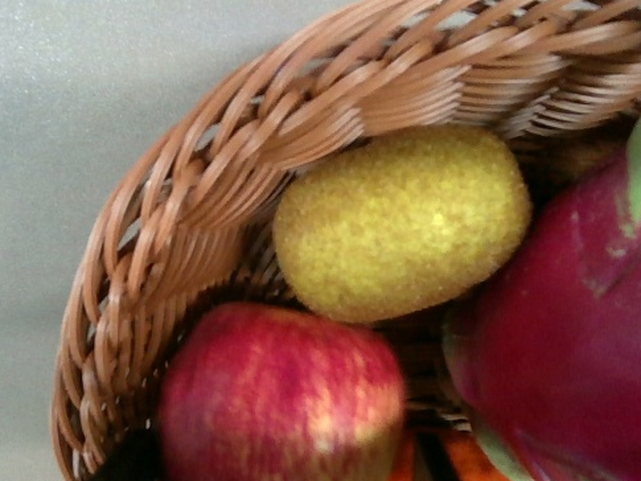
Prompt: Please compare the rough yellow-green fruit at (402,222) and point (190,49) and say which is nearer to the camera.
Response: The rough yellow-green fruit at (402,222)

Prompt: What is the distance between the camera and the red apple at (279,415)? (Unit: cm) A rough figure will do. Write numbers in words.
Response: Twelve centimetres

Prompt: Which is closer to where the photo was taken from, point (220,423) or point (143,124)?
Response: Point (220,423)

